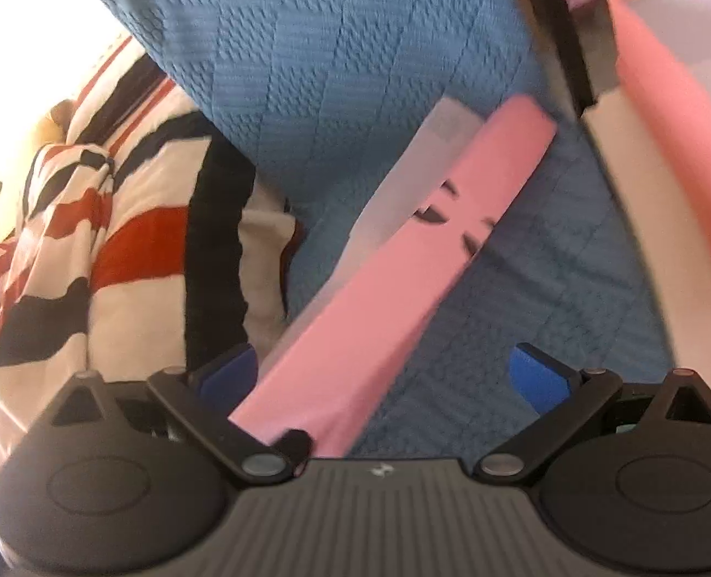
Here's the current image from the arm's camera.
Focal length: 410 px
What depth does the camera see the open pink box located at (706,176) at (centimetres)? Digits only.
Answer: 20.4
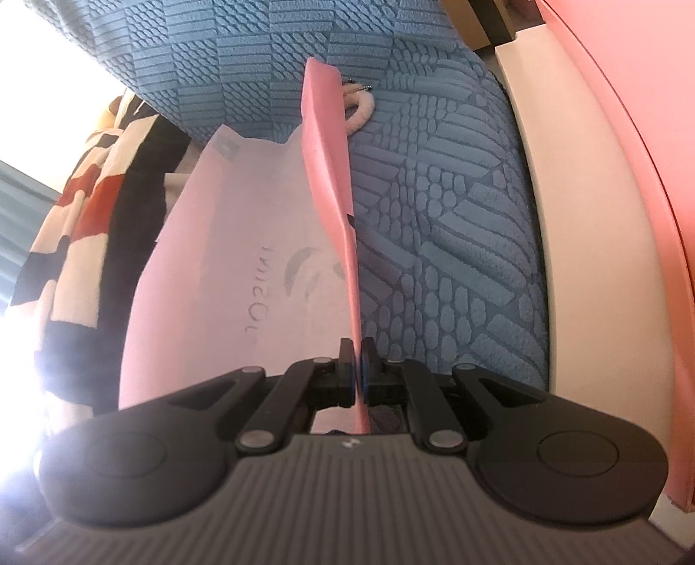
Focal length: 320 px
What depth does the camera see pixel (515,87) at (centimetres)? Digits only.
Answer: 18.6
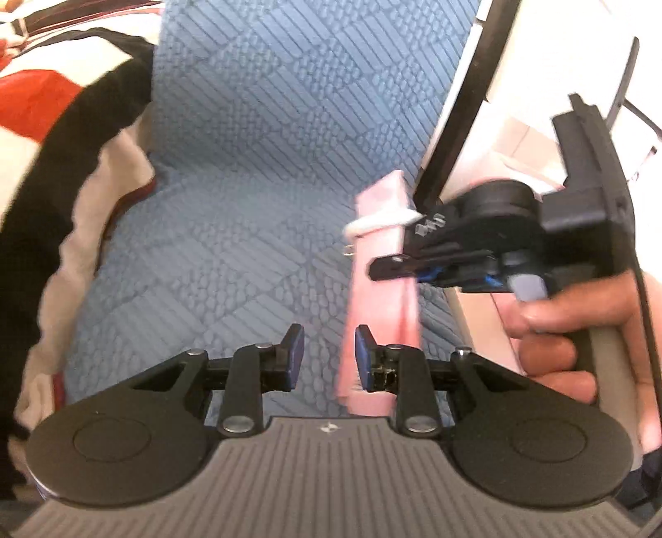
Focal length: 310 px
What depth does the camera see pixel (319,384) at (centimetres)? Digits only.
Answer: 23.8
